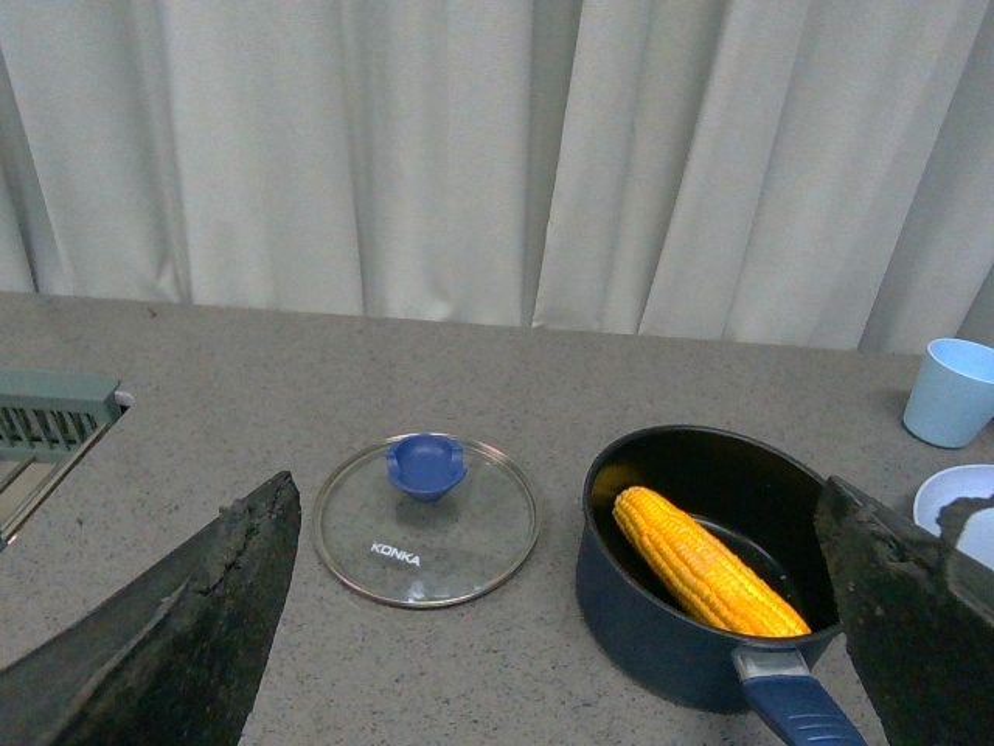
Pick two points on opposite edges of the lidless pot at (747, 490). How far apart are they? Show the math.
Real size ≈ 18.0 cm
Opposite edges: (682, 426), (727, 710)
Size in the image = √((727 - 682)² + (710 - 426)²) = 288 px
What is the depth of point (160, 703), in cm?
6.5
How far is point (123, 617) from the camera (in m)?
0.066
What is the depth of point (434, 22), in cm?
55.7
